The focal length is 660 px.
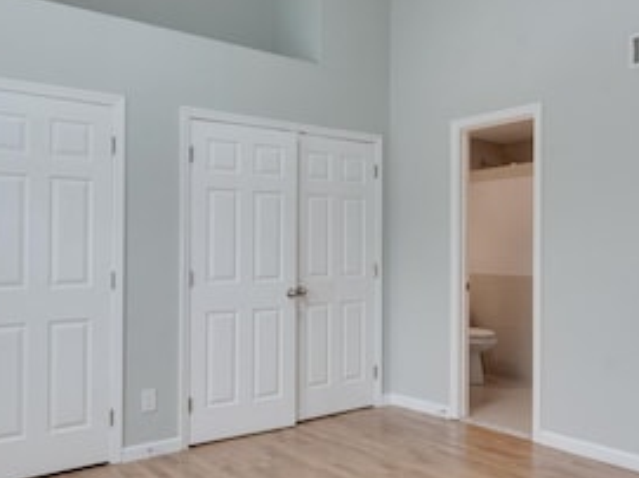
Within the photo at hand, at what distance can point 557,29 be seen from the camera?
3.94m

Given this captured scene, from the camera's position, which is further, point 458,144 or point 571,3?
point 458,144

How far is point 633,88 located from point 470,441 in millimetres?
2312

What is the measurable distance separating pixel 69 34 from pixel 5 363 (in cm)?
178

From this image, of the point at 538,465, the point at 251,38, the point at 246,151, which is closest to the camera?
the point at 538,465

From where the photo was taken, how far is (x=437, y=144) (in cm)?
474

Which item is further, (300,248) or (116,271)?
(300,248)

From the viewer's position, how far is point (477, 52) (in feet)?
14.6

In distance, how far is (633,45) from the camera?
11.7 ft

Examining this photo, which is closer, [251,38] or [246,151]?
[246,151]

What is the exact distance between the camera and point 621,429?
3585 mm

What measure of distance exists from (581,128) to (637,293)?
3.33 ft

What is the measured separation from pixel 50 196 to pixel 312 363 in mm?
2073

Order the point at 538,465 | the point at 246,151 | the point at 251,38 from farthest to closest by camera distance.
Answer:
the point at 251,38, the point at 246,151, the point at 538,465

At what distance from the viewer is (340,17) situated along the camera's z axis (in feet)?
15.9

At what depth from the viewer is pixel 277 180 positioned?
175 inches

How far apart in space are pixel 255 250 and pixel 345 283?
0.82 meters

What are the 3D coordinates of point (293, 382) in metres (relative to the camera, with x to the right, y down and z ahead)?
(-0.17, 0.99, 4.51)

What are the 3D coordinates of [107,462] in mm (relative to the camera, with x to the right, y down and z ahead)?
(-1184, 1263, 3735)

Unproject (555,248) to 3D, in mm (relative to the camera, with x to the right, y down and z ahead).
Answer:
(1442, 59, 3945)

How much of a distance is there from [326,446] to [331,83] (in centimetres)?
251

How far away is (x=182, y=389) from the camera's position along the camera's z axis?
403 cm

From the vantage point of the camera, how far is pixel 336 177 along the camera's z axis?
4785 millimetres
